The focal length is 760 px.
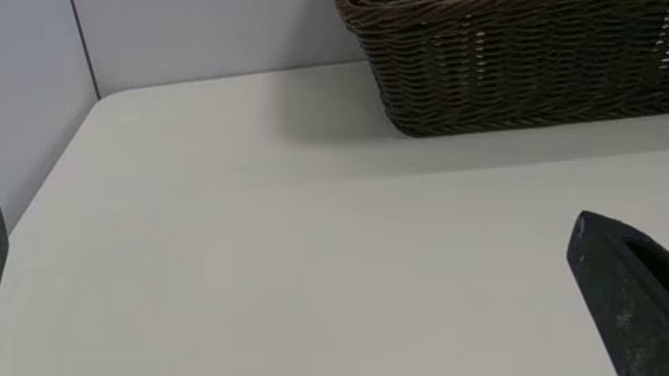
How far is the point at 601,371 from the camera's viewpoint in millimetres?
320

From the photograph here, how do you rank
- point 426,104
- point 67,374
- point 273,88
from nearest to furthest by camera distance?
1. point 67,374
2. point 426,104
3. point 273,88

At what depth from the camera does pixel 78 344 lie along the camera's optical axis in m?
0.366

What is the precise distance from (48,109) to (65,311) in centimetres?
24.6

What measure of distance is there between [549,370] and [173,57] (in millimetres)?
458

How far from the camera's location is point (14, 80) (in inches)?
20.87

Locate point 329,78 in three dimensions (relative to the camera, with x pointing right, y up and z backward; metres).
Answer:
(-0.007, 0.089, -0.641)

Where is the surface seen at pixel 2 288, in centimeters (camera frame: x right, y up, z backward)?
(-19.3, -5.8, -41.8)

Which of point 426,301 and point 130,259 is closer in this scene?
point 426,301

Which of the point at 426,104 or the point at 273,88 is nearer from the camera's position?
the point at 426,104

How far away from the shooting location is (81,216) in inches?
19.02

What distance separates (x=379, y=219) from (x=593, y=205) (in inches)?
4.45

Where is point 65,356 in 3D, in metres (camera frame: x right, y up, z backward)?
(-0.134, -0.083, -0.359)

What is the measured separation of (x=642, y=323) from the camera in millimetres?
106

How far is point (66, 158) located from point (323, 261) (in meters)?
0.260

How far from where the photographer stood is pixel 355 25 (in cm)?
47.0

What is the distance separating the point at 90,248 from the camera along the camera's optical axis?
449 mm

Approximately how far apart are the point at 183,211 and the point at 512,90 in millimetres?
219

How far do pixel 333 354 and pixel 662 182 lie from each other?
218mm

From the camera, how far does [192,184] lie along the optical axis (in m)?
0.506

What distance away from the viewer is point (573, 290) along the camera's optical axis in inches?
14.46

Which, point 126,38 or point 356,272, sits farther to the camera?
point 126,38

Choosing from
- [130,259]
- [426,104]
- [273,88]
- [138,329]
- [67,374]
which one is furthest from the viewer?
[273,88]
